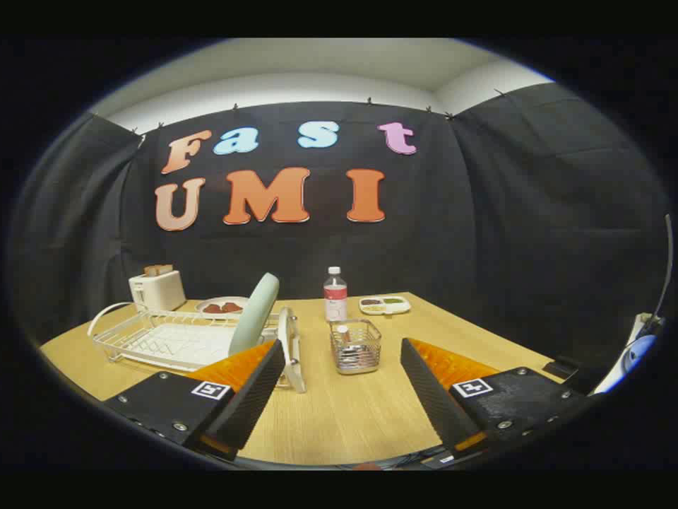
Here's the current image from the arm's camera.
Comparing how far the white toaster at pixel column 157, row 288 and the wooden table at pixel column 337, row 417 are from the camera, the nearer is the wooden table.
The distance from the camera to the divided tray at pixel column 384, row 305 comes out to 68.2 centimetres.
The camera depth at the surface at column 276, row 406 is 24.8 centimetres.
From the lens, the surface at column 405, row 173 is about 87.1 centimetres away.
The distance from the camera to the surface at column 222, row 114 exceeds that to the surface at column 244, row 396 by 70.4 centimetres.
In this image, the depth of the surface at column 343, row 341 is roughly 35.3 centimetres.
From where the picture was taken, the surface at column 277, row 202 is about 82.1 centimetres away.
